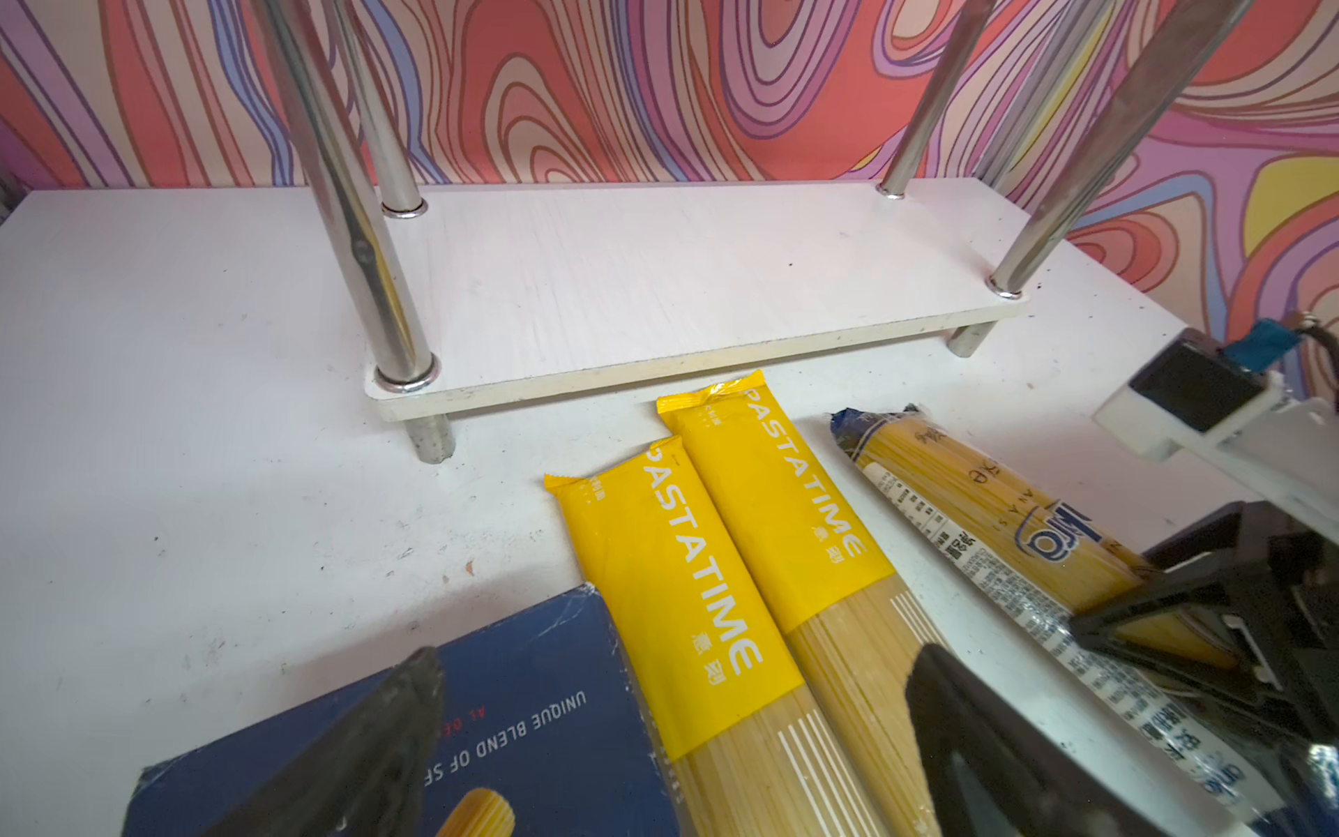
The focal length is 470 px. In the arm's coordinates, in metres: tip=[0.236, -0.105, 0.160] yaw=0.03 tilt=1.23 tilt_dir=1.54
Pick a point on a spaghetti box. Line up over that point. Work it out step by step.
Spaghetti box: at (546, 739)
Where the gripper would land: (629, 759)
Offset right in the picture ≈ -0.028 m
Offset up in the picture ≈ 0.005 m
Picture right, in the arm's axes = (cos(yaw), sin(yaw)) = (cos(0.03), sin(0.03)) = (1.000, 0.030)
Picture up, in the arm's axes = (-sin(yaw), cos(yaw)) = (-0.030, 1.000)
Move = offset right × picture right + offset up × picture up = -0.028 × (1.000, 0.030) + 0.005 × (-0.030, 1.000) = (-0.028, 0.004) m
Goal = tip + move = (0.236, -0.105) + (-0.028, 0.004) = (0.208, -0.101) m
Distance to move = √((-0.028)² + 0.004²) = 0.028 m
Already lined up (within 0.02 m)? 0.028 ≥ 0.02, so no
